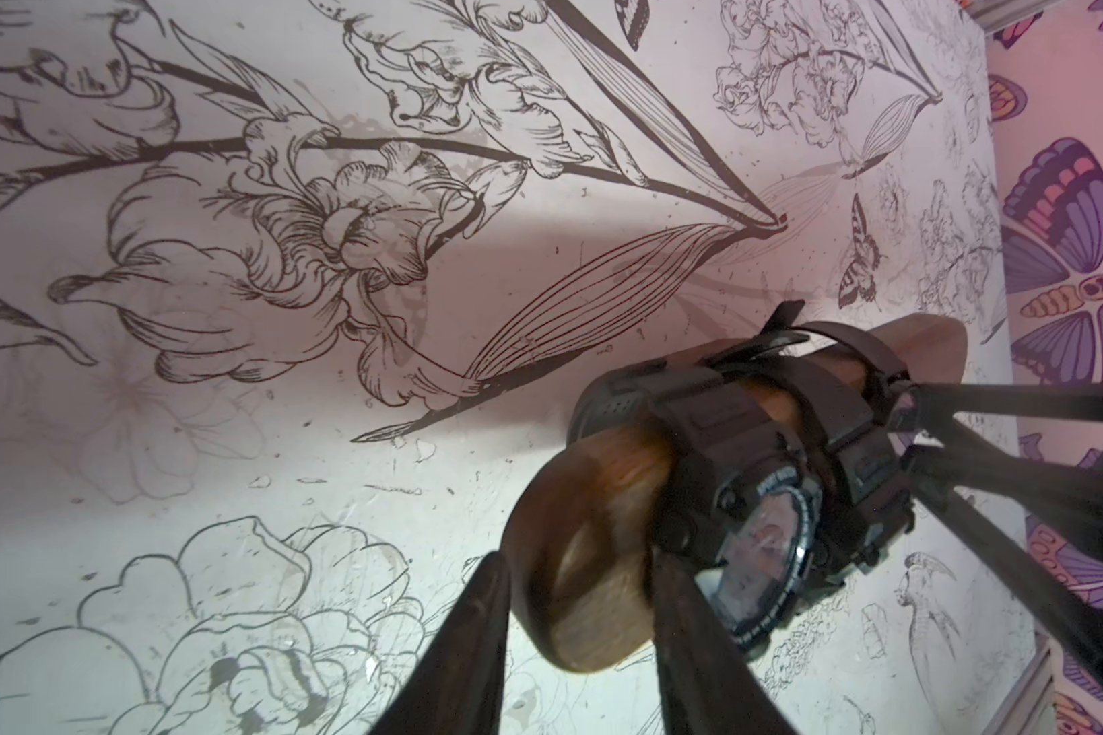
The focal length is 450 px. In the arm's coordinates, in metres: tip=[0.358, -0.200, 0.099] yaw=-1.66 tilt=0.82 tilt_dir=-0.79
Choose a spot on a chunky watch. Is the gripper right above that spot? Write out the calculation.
Chunky watch: at (765, 556)
Where the gripper would land: (585, 578)
Gap right in the picture ~ 0.047 m
Gap up in the picture ~ -0.003 m
Picture right, in the arm's axes = (cos(yaw), sin(yaw)) = (cos(-1.66), sin(-1.66)) = (-0.089, -0.996)
Picture up, in the arm's axes = (-sin(yaw), cos(yaw)) = (0.996, -0.089)
Move = gap right * picture right + gap up * picture up = 0.047 * (-0.089, -0.996) + (-0.003) * (0.996, -0.089) = (-0.007, -0.047) m
Goal = tip + move = (0.358, -0.200) + (-0.007, -0.047) = (0.351, -0.247) m
Distance to move = sqrt((-0.007)**2 + (-0.047)**2) = 0.048 m
Lined up (within 0.02 m)? 0.048 >= 0.02, so no
